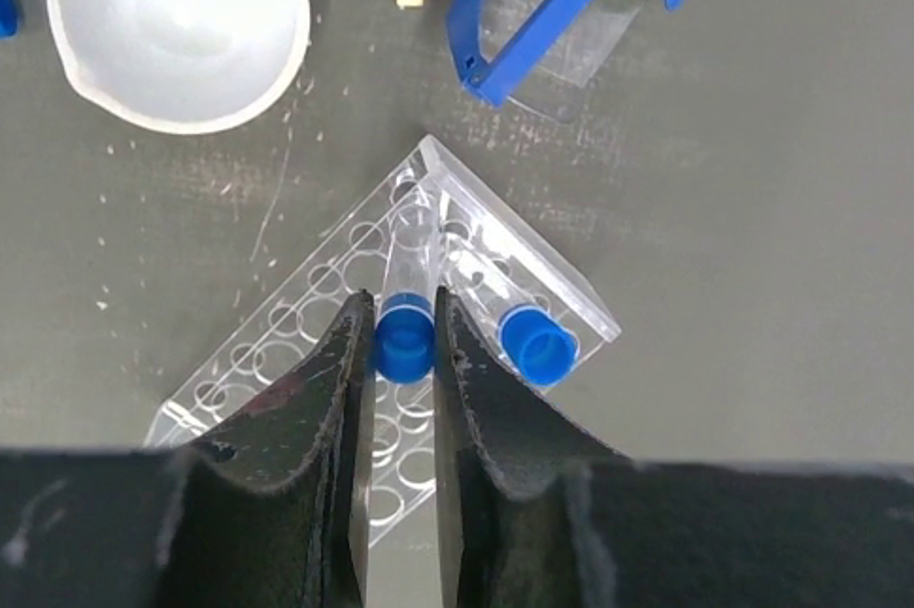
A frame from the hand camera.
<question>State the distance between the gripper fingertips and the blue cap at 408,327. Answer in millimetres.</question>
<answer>10 mm</answer>
